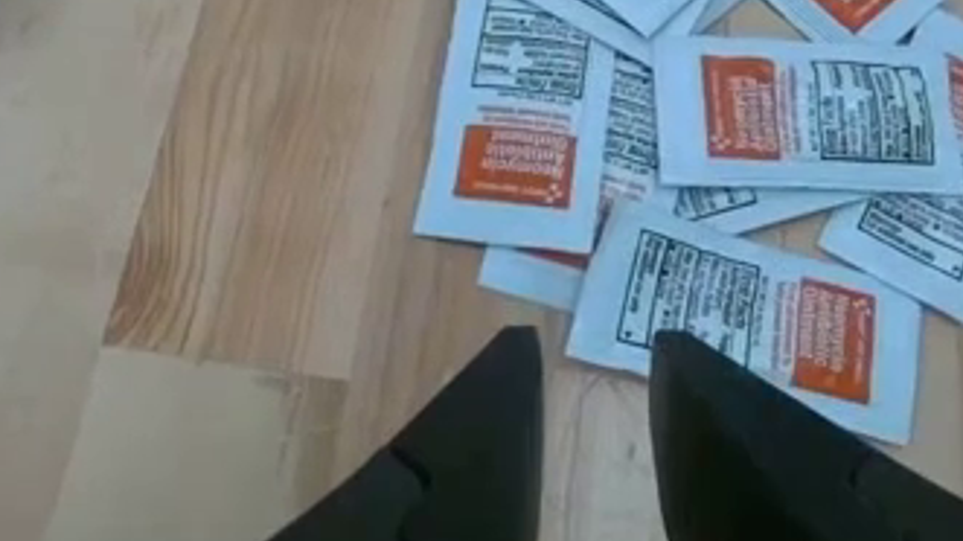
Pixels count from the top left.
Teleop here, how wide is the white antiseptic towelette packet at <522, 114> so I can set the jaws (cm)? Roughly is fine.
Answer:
3cm
